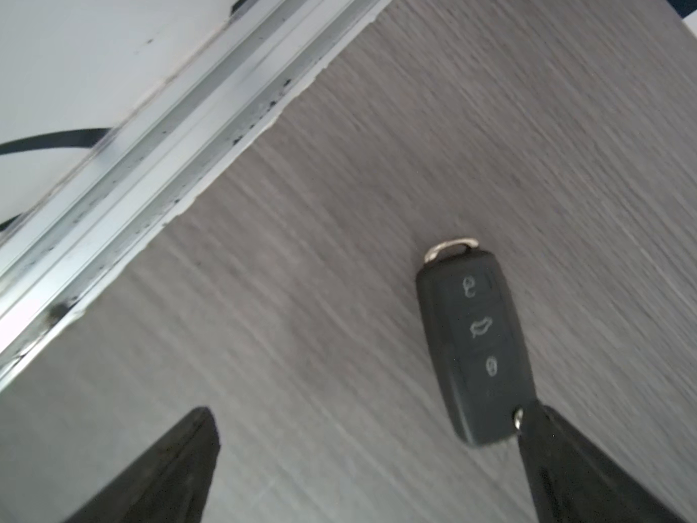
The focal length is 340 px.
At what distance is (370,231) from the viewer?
14.1 cm

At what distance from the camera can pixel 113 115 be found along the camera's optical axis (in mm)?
183

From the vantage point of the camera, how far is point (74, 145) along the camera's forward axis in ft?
0.59

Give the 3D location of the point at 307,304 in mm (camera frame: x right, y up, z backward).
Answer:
(-16, -16, -140)

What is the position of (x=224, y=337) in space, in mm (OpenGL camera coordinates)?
(-49, -28, -140)

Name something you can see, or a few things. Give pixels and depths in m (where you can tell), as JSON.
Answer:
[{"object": "aluminium frame rail", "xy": [122, 195]}, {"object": "black car key", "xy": [475, 348], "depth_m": 0.123}]

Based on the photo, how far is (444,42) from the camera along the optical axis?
0.15 m

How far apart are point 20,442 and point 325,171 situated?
0.15 meters

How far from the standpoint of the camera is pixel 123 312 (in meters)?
0.14

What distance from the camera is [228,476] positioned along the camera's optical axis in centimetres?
14.0

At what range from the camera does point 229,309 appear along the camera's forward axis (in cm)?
14.0

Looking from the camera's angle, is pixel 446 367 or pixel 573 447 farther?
pixel 446 367

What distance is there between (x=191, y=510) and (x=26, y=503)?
0.10 m

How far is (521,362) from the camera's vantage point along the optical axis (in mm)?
124

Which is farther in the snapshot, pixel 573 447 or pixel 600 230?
pixel 600 230

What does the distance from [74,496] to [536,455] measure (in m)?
0.16

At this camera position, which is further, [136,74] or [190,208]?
[136,74]

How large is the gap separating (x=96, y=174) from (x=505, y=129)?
20.4 centimetres
